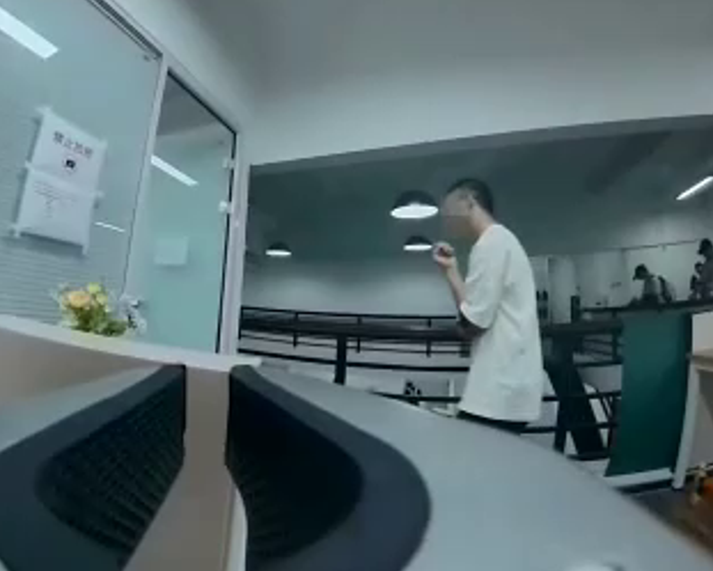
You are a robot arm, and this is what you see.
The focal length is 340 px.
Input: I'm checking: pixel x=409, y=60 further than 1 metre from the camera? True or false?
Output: true
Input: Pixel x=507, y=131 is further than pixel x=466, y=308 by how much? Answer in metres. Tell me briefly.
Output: The depth gap between pixel x=466, y=308 and the farther pixel x=507, y=131 is 0.83 metres.
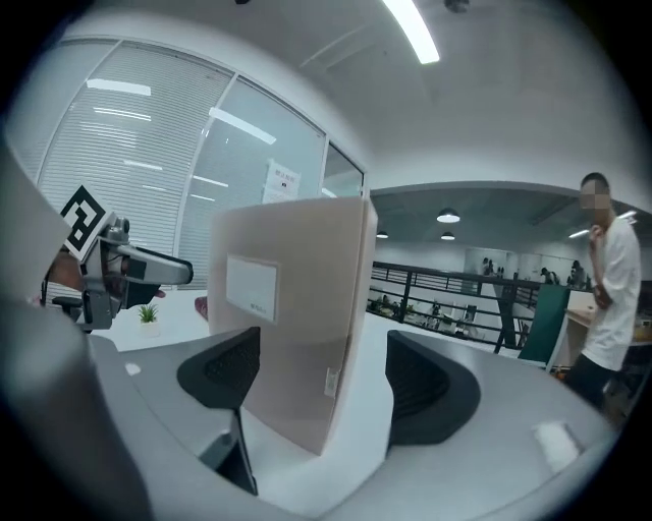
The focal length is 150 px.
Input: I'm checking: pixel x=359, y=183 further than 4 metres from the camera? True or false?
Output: false
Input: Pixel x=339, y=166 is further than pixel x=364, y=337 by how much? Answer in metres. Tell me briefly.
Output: The depth gap between pixel x=364, y=337 and the farther pixel x=339, y=166 is 1.26 metres.
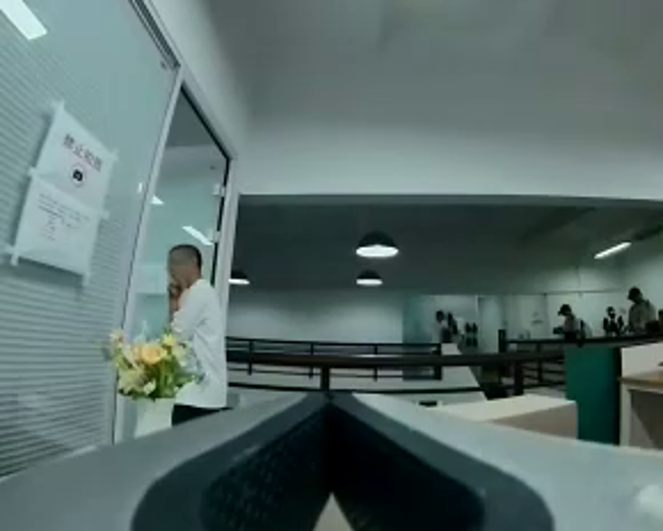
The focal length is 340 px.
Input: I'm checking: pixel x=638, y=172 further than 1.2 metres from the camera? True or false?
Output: true
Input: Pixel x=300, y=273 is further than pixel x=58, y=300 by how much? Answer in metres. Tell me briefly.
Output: The depth gap between pixel x=58, y=300 and the farther pixel x=300, y=273 is 4.90 metres.
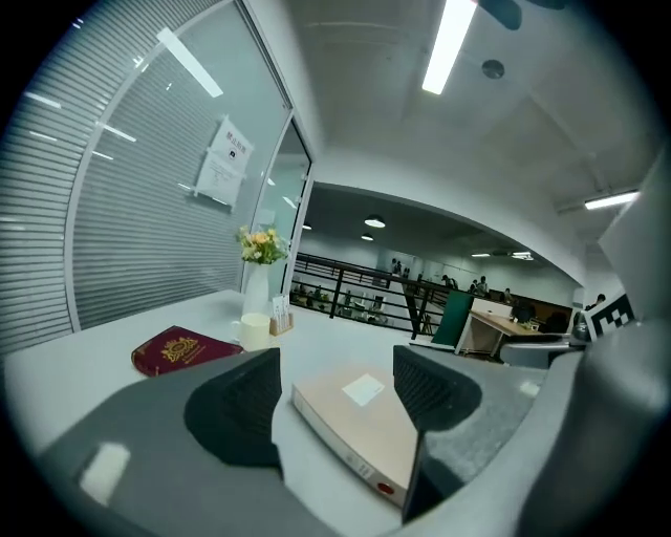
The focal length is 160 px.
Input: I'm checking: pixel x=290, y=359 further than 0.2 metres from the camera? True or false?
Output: true
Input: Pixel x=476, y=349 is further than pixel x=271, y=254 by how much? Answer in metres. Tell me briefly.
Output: The depth gap between pixel x=271, y=254 and the farther pixel x=476, y=349 is 1.44 metres.
